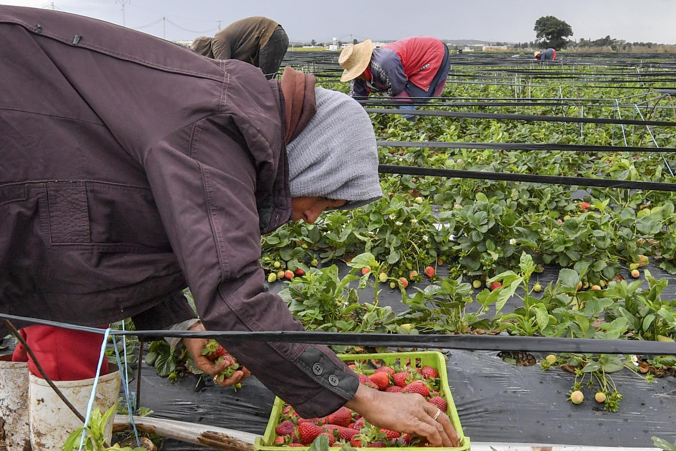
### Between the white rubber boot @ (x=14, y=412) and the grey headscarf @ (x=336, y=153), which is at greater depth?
The white rubber boot

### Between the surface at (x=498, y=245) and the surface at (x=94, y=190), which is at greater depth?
The surface at (x=498, y=245)

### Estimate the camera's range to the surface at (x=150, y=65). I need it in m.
1.41 meters

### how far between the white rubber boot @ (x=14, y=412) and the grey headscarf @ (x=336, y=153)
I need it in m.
0.80 meters

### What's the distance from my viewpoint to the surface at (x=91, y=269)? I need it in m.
1.43 meters

